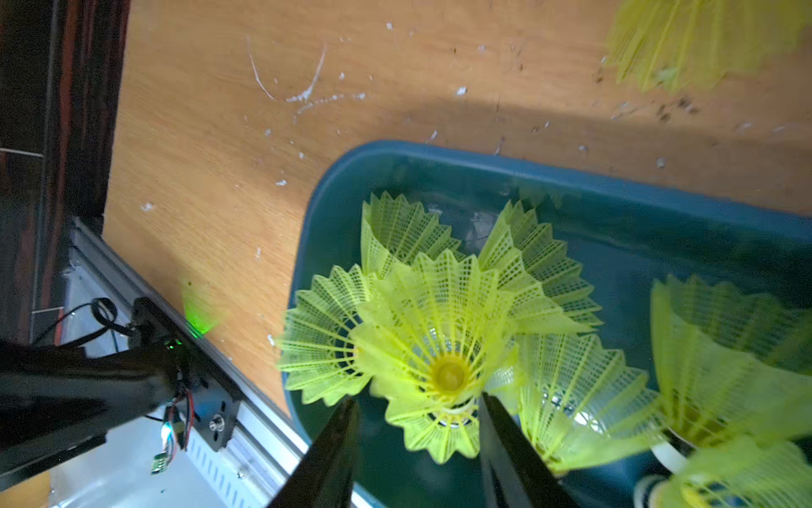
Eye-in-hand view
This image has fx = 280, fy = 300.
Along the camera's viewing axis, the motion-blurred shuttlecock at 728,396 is four inches out.
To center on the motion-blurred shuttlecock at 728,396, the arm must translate right.
